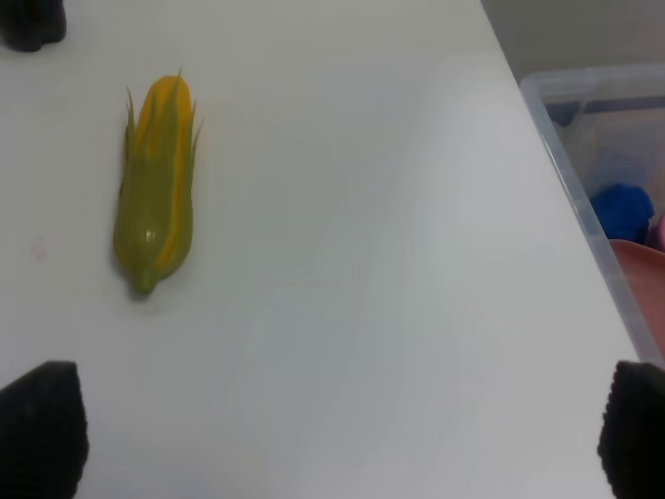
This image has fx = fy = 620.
1. Give the depth of pixel x=539, y=25 relative to the camera.
762 mm
2. Give me the direct distance from pixel x=182, y=422 to pixel x=539, y=25.
638 mm
3. Assess if pixel x=182, y=422 is at a larger distance from the camera than pixel x=640, y=193. Answer yes or no.
no
4. Work out how far pixel x=381, y=362 is from the camera's viewpoint.
399 mm
